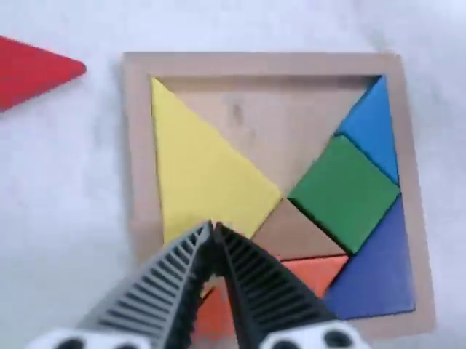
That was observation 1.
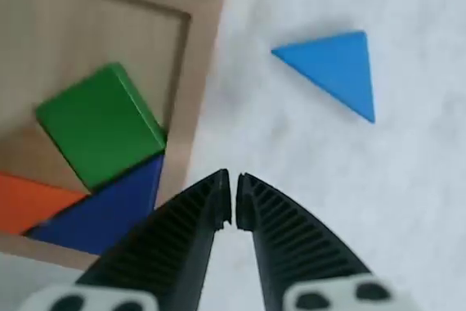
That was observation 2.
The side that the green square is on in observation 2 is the left.
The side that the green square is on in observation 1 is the right.
